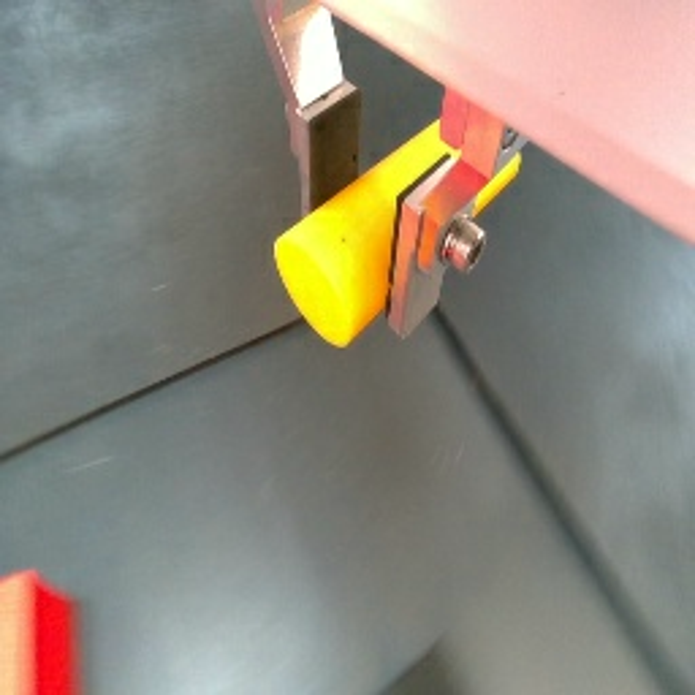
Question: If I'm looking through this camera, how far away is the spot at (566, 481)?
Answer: The spot at (566, 481) sits about 28.6 centimeters away.

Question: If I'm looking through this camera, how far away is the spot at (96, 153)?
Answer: The spot at (96, 153) sits about 28.3 centimeters away.

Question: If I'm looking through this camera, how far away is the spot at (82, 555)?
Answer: The spot at (82, 555) sits about 26.4 centimeters away.

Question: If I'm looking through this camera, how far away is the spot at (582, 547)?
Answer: The spot at (582, 547) sits about 28.1 centimeters away.

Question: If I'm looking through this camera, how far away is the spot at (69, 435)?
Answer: The spot at (69, 435) sits about 30.1 centimeters away.

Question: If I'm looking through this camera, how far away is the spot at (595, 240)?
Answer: The spot at (595, 240) sits about 29.4 centimeters away.

